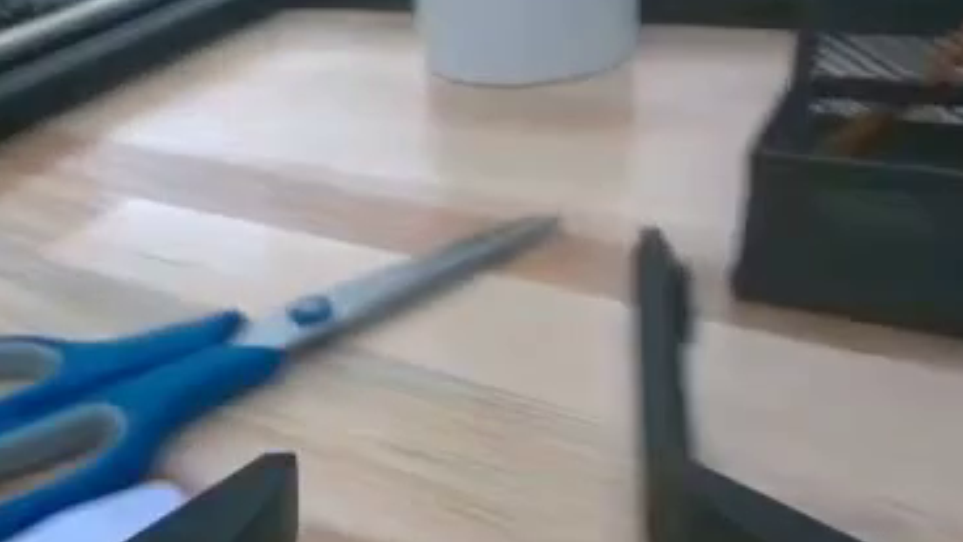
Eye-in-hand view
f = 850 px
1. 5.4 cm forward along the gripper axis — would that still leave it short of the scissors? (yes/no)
yes
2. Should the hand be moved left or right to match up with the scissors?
left
